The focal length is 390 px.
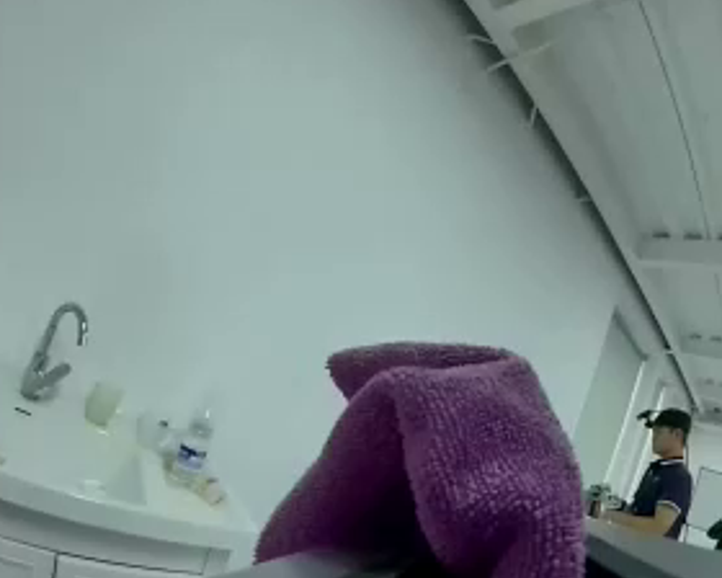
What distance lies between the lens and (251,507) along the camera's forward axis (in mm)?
1251

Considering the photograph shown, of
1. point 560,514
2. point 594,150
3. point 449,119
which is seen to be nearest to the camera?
point 560,514

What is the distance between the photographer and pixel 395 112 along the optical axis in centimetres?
149.9

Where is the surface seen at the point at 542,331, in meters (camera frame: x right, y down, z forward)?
(1.032, 0.238, 2.062)

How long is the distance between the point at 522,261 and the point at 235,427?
1.532 metres

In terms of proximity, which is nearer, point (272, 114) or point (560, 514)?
point (560, 514)

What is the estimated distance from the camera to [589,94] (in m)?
1.712

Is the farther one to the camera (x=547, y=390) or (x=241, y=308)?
(x=547, y=390)

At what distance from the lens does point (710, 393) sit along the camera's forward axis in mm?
3434

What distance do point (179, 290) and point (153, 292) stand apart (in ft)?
0.236

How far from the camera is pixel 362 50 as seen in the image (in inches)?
55.29

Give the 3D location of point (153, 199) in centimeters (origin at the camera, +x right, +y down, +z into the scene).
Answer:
(-58.8, -25.0, 111.5)

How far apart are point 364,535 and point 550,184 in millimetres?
2318

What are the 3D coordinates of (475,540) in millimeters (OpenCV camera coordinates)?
(20, 50, 65)

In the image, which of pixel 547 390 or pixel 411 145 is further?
pixel 547 390

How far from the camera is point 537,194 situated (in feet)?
6.455

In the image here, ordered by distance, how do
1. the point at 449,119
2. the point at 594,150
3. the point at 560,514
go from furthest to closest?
the point at 594,150 → the point at 449,119 → the point at 560,514

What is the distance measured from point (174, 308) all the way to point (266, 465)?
1.918ft

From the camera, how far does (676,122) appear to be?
1484mm

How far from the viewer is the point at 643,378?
11.153 feet

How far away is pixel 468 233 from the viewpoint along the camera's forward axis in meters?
1.719

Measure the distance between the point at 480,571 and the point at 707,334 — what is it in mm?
4493

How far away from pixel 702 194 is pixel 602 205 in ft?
2.106
